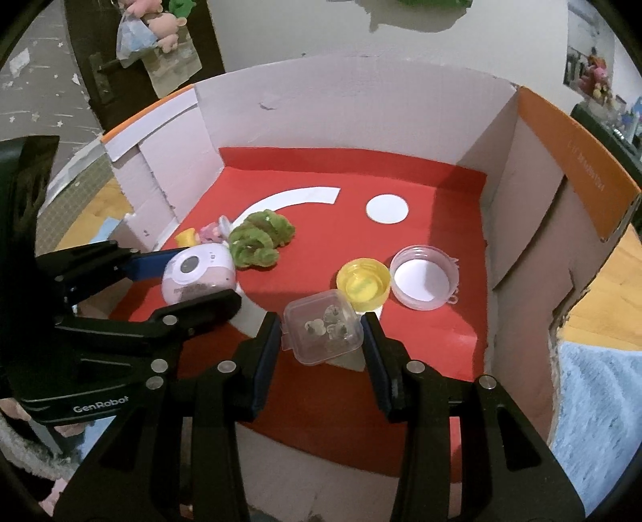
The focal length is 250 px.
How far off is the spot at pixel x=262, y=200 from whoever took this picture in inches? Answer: 8.3 in
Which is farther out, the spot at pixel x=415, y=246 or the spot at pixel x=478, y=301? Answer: The spot at pixel x=415, y=246
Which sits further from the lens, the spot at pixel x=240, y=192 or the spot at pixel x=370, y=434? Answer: The spot at pixel x=240, y=192
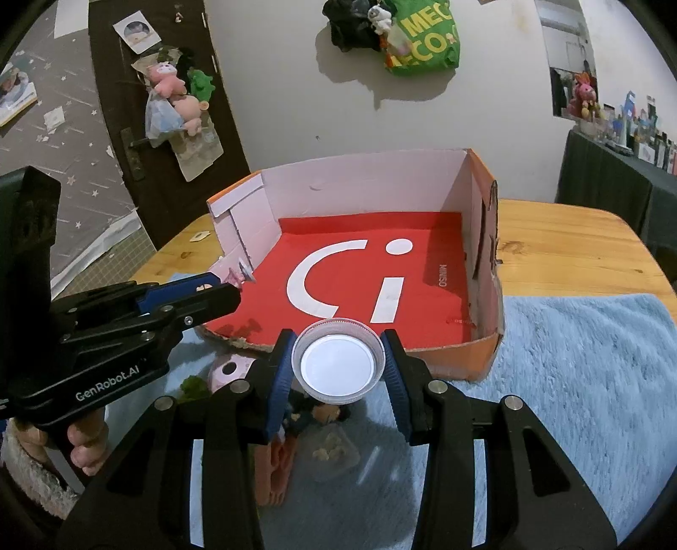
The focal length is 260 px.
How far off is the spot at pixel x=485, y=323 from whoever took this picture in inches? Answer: 6.6 in
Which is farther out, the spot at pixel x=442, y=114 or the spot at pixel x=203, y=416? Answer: The spot at pixel x=442, y=114
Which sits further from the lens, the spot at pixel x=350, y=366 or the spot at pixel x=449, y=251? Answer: The spot at pixel x=449, y=251
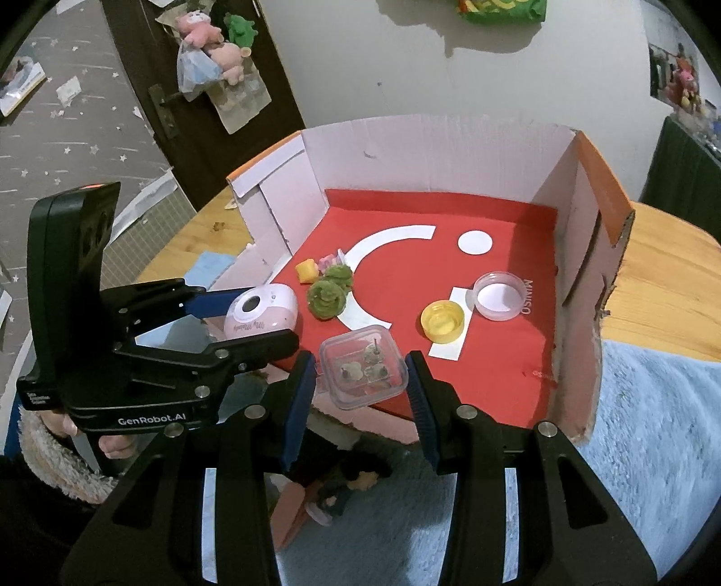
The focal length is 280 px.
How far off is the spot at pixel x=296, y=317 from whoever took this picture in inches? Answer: 6.6 in
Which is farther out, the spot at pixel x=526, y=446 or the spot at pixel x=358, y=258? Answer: The spot at pixel x=358, y=258
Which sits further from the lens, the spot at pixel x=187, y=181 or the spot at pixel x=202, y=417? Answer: The spot at pixel x=187, y=181
